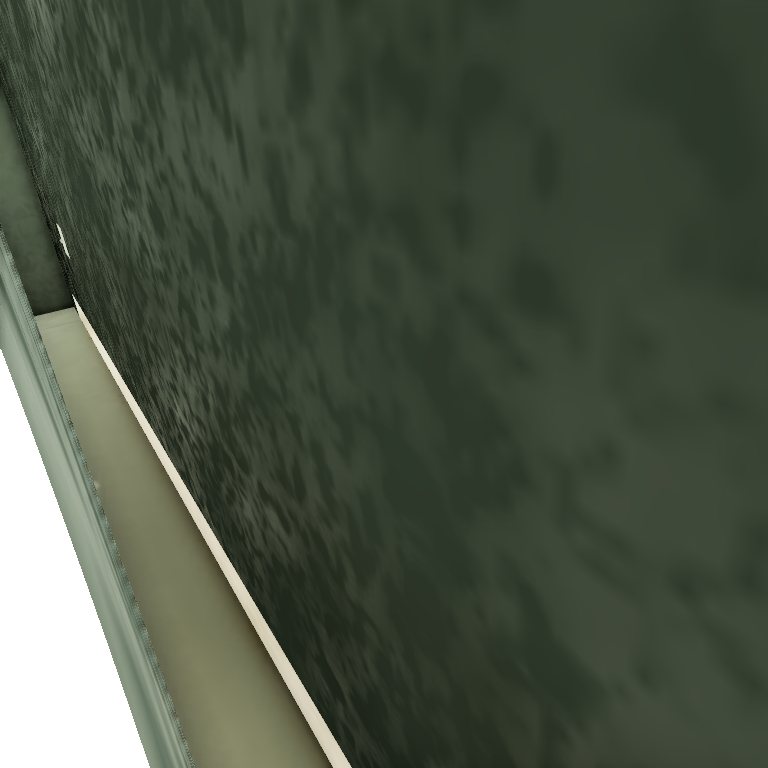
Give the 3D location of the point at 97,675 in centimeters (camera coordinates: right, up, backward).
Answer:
(-35.4, -36.1, -77.5)

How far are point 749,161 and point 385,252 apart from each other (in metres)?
0.138

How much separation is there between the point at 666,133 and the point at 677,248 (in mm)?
23

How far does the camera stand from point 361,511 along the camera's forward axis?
34.4 centimetres

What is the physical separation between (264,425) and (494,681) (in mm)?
256

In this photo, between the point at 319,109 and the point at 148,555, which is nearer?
the point at 319,109

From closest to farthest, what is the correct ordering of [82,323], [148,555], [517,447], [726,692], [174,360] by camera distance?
[726,692] → [517,447] → [174,360] → [148,555] → [82,323]

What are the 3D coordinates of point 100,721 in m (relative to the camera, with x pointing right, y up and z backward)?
(-0.325, -0.387, -0.719)

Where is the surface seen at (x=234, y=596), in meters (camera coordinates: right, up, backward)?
(-0.208, -0.296, -0.873)

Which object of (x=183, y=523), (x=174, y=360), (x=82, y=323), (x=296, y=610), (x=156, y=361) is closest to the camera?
(x=296, y=610)

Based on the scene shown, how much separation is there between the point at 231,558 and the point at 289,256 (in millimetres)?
584

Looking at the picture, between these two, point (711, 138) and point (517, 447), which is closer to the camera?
point (711, 138)

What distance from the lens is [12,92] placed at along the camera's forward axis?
1.497m

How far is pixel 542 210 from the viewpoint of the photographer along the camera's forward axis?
0.161 metres

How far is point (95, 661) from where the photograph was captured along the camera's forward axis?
79.4 cm

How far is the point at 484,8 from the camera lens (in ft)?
0.515

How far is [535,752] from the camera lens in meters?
0.257

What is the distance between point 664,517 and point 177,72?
37.2 centimetres

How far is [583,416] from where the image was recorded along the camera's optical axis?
17.2cm

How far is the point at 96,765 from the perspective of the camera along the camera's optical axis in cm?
67.3

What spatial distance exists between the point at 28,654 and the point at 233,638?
267 millimetres

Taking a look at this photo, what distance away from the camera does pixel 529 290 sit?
0.574 ft
